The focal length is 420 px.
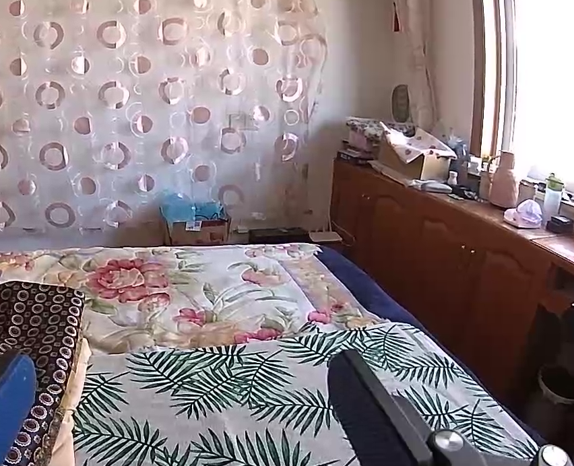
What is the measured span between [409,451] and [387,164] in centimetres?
208.9

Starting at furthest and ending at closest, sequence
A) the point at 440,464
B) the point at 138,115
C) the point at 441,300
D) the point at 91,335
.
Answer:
1. the point at 138,115
2. the point at 441,300
3. the point at 91,335
4. the point at 440,464

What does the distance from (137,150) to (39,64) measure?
2.219ft

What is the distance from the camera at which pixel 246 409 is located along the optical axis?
0.42 m

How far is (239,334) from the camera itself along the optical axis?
3.418 feet

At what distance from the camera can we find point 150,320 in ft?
3.43

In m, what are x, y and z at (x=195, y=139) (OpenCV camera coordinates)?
(-0.460, -0.490, 2.097)

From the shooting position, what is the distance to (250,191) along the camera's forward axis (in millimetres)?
2282

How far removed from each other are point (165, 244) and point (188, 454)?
5.987 ft

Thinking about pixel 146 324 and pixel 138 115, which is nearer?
pixel 146 324

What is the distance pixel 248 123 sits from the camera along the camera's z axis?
2169mm

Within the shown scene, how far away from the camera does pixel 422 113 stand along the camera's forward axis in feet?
7.18

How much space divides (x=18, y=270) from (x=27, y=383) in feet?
4.36

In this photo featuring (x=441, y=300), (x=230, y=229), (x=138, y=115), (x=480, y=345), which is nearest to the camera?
(x=480, y=345)

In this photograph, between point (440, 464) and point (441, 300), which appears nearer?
point (440, 464)

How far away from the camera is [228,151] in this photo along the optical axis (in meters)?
2.18

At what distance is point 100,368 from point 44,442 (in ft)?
0.56

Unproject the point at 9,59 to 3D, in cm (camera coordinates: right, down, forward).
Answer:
(-129.3, -88.5, 157.9)

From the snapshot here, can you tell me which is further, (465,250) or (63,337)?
(465,250)

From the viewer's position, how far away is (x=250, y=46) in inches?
80.69

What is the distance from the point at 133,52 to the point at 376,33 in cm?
143.7

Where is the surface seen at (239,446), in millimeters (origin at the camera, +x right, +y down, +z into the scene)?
(-37, 206, 367)

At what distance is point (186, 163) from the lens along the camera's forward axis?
83.33 inches
